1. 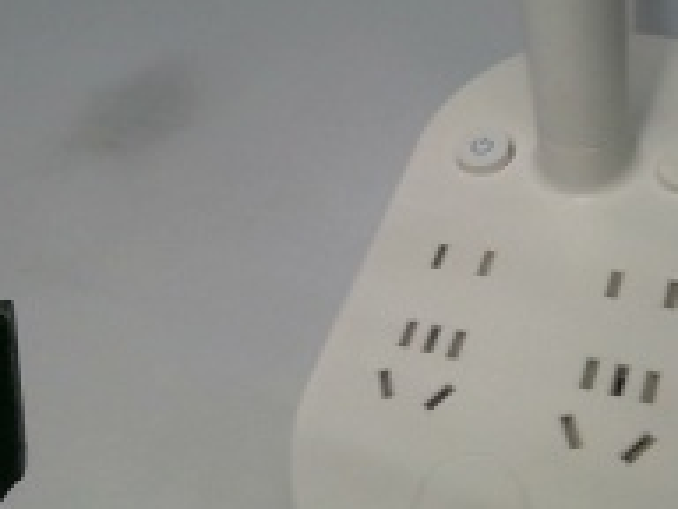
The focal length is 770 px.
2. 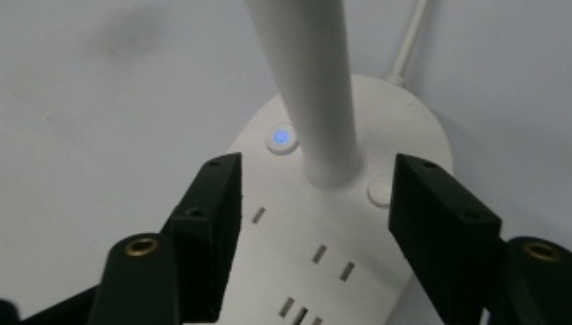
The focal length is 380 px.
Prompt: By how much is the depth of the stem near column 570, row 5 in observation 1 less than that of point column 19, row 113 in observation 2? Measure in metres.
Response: 0.110 meters

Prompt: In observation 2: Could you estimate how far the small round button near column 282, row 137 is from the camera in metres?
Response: 0.174 meters

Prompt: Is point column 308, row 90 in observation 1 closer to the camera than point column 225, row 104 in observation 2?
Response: no

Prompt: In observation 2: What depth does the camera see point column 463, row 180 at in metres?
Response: 0.179 meters

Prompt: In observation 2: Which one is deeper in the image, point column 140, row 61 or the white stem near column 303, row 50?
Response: point column 140, row 61

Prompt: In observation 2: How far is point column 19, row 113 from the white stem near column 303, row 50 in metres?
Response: 0.267 meters

